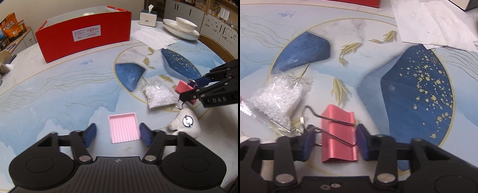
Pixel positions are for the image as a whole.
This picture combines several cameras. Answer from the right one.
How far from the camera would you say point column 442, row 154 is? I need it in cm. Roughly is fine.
8 cm or so.

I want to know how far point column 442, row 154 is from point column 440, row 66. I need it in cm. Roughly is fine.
About 19 cm apart.

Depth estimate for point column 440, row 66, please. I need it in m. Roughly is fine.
I'd estimate 0.23 m.

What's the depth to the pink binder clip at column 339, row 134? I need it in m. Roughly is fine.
Looks like 0.14 m.

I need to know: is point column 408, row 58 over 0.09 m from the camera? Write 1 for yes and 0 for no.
1

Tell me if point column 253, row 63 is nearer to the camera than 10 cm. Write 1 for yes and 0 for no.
0

